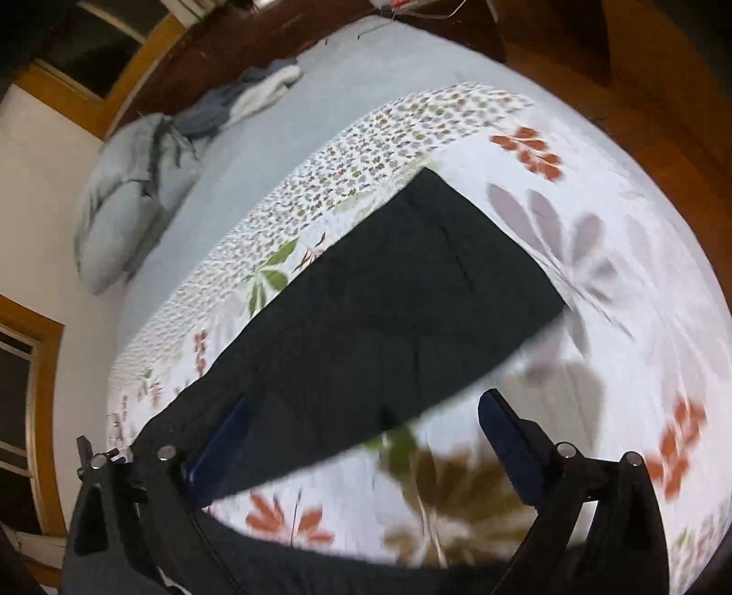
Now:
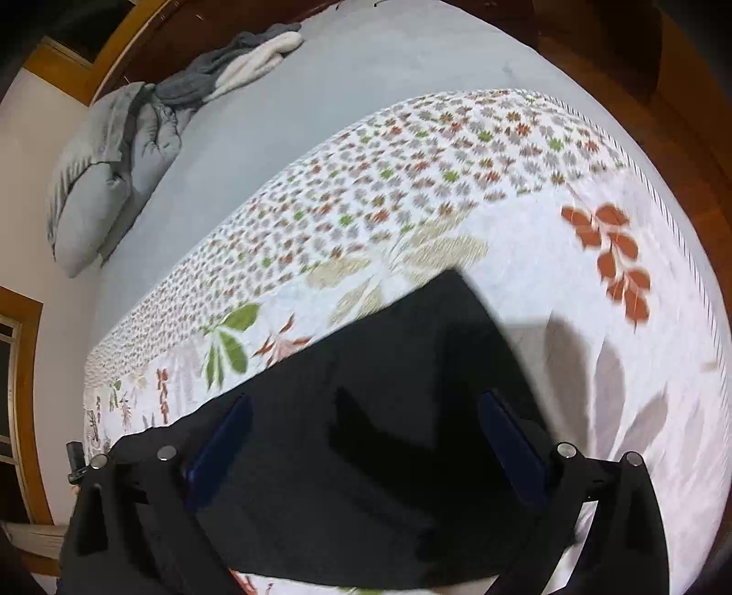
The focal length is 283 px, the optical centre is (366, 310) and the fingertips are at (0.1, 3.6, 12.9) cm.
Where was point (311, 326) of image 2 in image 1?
[337, 235]
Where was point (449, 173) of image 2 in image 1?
[419, 135]
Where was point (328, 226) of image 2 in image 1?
[345, 180]
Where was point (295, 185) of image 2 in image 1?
[318, 165]
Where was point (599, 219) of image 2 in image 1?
[515, 137]
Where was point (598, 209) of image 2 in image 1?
[514, 132]
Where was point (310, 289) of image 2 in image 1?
[336, 215]
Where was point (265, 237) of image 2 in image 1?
[298, 199]
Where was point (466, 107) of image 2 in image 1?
[426, 97]
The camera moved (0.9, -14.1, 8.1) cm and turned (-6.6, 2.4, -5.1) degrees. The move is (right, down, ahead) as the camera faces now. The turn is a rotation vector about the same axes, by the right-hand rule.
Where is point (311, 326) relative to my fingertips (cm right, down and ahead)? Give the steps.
Match in image 1: (337, 235)
Lens distortion: small
With the camera's turn undone = (337, 235) rotated by (6.6, -2.4, 5.1) degrees = (332, 195)
Disparity in y = 195 - 326 = -131 px
Pixels from centre = 195 - 310 = -115 px
Depth = (focal length * move down - pixels from centre * move ahead) / disparity = (283 * (-14.1) - (-115) * 8.1) / (-131) = (-3990.3 - (-931.5)) / (-131) = -3058.8 / (-131) = 23.3 cm
Right of the camera = (x - centre x) * depth / focal length = (311 - 366) * 23.3 / 283 = -4.5 cm
Down from the camera = (y - centre y) * depth / focal length = (326 - 310) * 23.3 / 283 = 1.3 cm
From the fingertips = (right, down, depth) - fingertips = (-4.5, 1.3, 23.3) - (0.1, 3.6, 12.9) = (-4.6, -2.3, 10.4) cm
Between the fingers? no
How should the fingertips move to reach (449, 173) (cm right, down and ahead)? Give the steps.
Match in image 1: (419, 135)
Lens distortion: too large to triangulate
Depth ~ 20.3 cm
Right of the camera ~ 6.8 cm
Down from the camera ~ -11.1 cm
From the fingertips = (right, down, depth) - fingertips = (6.8, -11.1, 20.3) - (0.1, 3.6, 12.9) = (6.7, -14.7, 7.4) cm
Between the fingers? no
